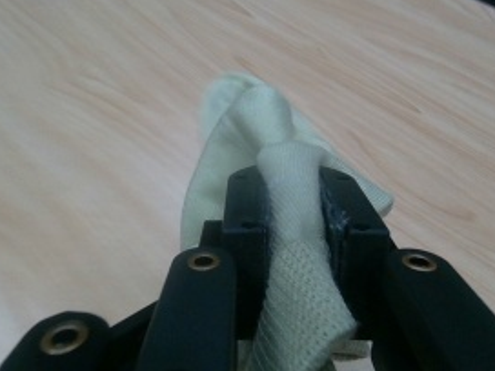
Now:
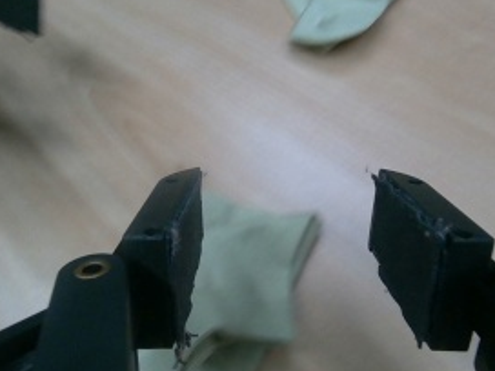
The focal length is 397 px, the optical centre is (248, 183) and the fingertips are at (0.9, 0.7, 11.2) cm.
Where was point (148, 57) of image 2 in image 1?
[48, 190]
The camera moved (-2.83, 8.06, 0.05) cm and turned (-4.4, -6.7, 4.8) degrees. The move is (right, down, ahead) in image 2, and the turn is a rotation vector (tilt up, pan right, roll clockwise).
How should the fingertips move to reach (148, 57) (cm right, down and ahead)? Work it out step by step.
In image 1: (48, 190)
Lens distortion: small
With the camera's turn undone = (48, 190) rotated by (4.4, 6.7, -4.8) degrees = (103, 174)
Shift in y = 174 − 57 = 117 px
Pixels from centre = 174 − 183 = -9 px
Depth = (focal length × move down − pixels from centre × move ahead) / shift = (397 × 8.06 − (-9) × 0.05) / 117 = (3199.82 − (-0.45)) / 117 = 3200.27 / 117 = 27.4 cm
Right of the camera = (x − centre x) × depth / focal length = (148 − 248) × 27.4 / 397 = -6.9 cm
Down from the camera = (y − centre y) × depth / focal length = (57 − 183) × 27.4 / 397 = -8.7 cm
From the fingertips = (right, down, depth) − fingertips = (-6.9, -8.7, 27.4) − (0.9, 0.7, 11.2) = (-7.8, -9.4, 16.2) cm
Between the fingers? no
